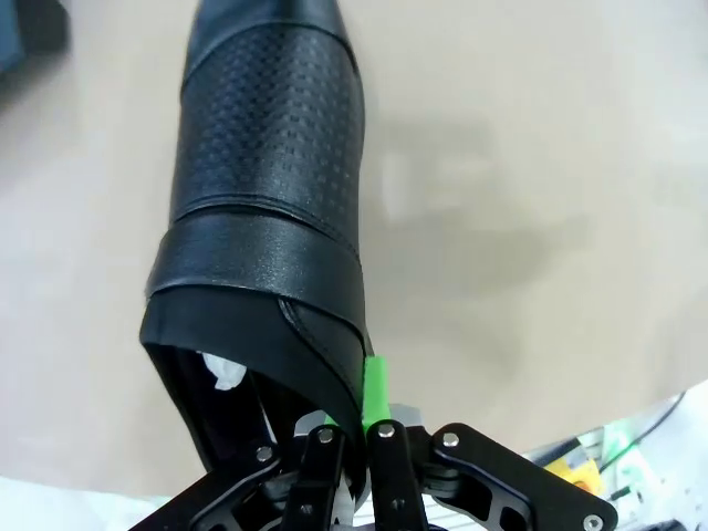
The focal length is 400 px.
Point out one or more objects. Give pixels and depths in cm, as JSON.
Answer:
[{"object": "shoe", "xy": [271, 166], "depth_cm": 11.2}]

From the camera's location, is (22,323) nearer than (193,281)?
No

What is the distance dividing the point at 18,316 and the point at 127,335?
0.460ft

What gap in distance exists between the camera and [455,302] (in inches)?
10.47

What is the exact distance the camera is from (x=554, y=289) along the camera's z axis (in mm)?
261

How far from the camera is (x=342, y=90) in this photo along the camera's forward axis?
132mm

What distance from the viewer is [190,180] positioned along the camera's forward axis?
0.11 m

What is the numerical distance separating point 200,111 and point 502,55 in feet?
0.65

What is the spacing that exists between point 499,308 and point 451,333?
38 millimetres

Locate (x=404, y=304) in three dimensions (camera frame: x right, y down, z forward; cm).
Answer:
(3.3, 2.2, 26.7)

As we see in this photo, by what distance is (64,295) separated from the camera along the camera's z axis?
0.903 feet

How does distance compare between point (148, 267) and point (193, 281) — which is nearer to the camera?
point (193, 281)

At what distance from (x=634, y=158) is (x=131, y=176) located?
362 mm

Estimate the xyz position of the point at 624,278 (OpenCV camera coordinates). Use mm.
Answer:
(203, 5, 257)

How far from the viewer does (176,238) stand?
10.6cm

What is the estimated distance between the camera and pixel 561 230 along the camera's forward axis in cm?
25.1

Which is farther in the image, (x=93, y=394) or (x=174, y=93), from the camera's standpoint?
(x=93, y=394)

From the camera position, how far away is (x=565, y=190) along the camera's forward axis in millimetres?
243
